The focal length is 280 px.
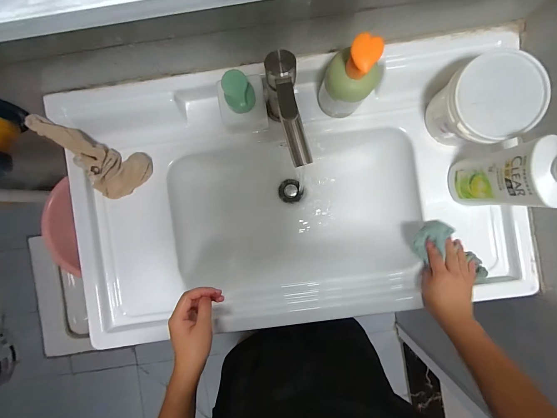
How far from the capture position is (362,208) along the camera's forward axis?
0.646 m

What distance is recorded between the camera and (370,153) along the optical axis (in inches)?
23.59

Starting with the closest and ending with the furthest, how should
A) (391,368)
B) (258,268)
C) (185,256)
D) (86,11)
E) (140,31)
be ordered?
(86,11), (140,31), (185,256), (258,268), (391,368)

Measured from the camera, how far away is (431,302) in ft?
1.554

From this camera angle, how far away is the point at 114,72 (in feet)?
1.542

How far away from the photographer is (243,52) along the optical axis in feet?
1.549

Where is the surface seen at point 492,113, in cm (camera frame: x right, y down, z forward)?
(30.9, -13.8, 41.1)

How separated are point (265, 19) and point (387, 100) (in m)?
0.256

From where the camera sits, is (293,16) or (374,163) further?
(374,163)

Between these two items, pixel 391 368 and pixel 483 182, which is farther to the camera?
pixel 391 368

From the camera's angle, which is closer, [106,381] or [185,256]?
[185,256]

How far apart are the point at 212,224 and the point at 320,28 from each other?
1.367 ft

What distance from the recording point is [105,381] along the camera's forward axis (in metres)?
1.334

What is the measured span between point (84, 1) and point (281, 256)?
56.6cm

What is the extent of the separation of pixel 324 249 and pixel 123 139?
485 mm

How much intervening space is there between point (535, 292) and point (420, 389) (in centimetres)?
101.0

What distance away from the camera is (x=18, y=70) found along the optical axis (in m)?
0.470

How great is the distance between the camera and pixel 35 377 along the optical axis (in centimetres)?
122.0

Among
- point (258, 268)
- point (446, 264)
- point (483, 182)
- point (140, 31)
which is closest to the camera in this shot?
point (140, 31)

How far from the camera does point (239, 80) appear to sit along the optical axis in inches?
15.22

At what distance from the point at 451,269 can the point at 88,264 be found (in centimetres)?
64.6

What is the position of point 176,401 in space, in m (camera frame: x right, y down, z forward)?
(-0.132, 0.249, 0.369)

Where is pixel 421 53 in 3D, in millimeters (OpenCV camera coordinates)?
(240, -260, 479)
